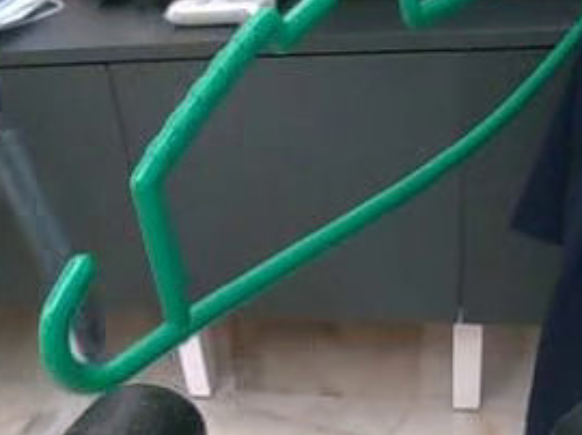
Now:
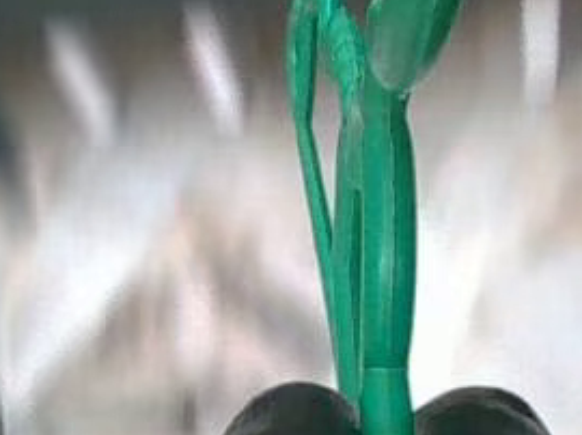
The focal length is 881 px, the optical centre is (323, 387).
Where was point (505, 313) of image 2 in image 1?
out of view
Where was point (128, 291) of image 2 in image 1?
out of view
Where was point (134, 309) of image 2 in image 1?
out of view
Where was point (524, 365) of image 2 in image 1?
out of view
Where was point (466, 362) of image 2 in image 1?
out of view
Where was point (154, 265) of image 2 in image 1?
out of view
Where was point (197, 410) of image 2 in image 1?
out of view
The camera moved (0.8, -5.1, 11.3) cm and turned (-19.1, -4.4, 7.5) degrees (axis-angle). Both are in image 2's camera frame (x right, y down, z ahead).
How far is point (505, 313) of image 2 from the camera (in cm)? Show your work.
Match in image 1: out of view, so can't triangulate
Depth ≈ 92.5 cm
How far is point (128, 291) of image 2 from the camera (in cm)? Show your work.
Match in image 1: out of view, so can't triangulate
Depth ≈ 106.8 cm
